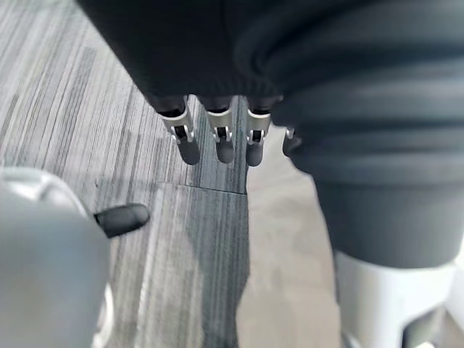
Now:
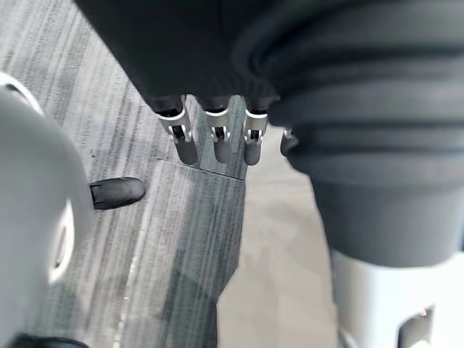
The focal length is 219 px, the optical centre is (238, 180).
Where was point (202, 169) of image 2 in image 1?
[202, 187]
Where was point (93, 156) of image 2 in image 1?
[96, 186]
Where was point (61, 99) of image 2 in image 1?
[64, 136]
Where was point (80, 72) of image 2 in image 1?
[81, 109]
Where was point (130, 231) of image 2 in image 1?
[138, 256]
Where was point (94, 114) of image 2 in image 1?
[96, 146]
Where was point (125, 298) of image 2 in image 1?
[138, 328]
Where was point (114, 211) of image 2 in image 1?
[120, 237]
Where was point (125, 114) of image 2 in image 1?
[125, 144]
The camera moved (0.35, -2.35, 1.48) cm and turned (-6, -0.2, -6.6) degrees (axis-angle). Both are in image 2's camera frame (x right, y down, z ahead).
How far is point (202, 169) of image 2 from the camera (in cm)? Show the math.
Match in image 1: (202, 187)
Lens distortion: small
Corrected for the turn = (202, 187) rotated by (6, 0.2, 6.6) degrees = (203, 160)
Shift in y = 160 - 169 = -9 px, too small to triangulate
Depth by eye ≈ 54.5 cm
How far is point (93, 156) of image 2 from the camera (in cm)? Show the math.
Match in image 1: (96, 186)
Lens distortion: small
Corrected for the turn = (96, 186) rotated by (6, 0.2, 6.6) degrees = (98, 147)
Shift in y = 147 - 156 = -9 px, too small to triangulate
Depth by eye ≈ 47.6 cm
